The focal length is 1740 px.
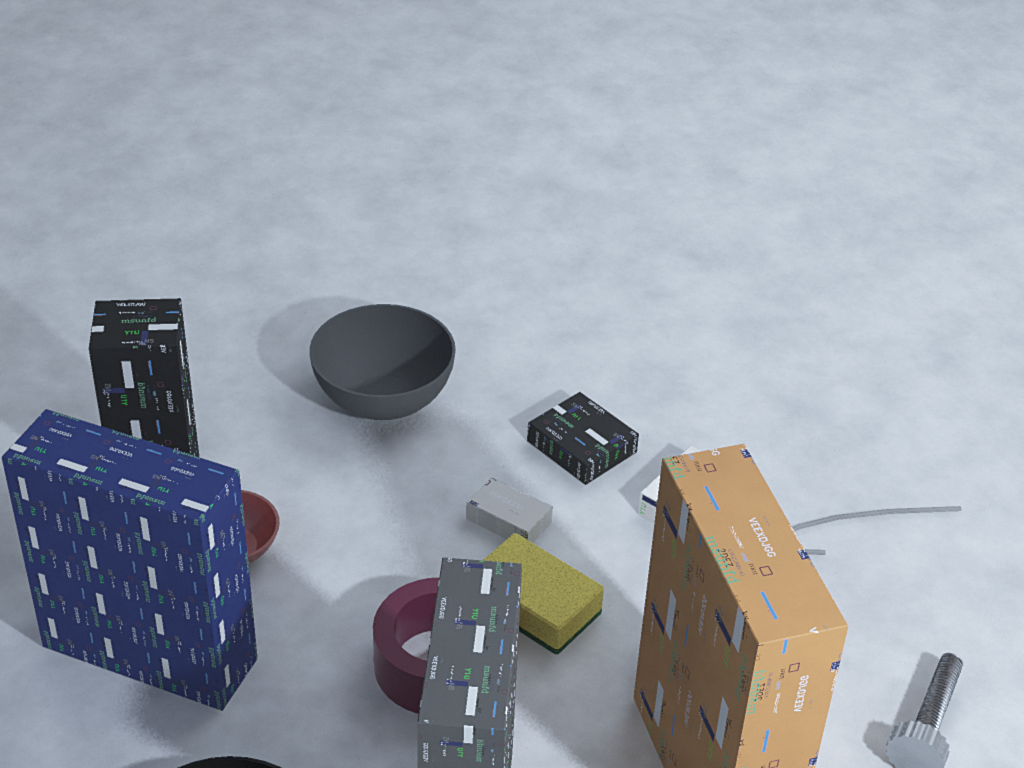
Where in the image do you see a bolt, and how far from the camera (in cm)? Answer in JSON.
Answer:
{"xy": [924, 732], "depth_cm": 138.1}

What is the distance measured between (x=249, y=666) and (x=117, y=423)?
250 millimetres

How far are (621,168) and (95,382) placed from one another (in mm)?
781

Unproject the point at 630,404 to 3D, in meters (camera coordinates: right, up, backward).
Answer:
(0.118, -0.020, -1.739)

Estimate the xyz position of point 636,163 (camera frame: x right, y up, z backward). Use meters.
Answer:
(0.148, 0.261, -2.067)

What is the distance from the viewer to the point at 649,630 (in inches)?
54.34

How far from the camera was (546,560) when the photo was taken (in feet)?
5.008

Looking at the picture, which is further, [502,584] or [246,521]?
[246,521]

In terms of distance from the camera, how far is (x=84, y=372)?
175.0 centimetres

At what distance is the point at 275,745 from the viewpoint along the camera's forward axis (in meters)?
1.410

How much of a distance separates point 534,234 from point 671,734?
740 mm

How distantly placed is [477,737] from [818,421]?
0.686 metres

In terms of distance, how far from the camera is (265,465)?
165.6 centimetres

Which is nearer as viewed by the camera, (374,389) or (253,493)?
(253,493)

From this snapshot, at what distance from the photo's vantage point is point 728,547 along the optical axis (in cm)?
121.0

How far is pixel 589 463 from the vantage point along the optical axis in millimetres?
1635

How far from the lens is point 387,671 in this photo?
1.428m
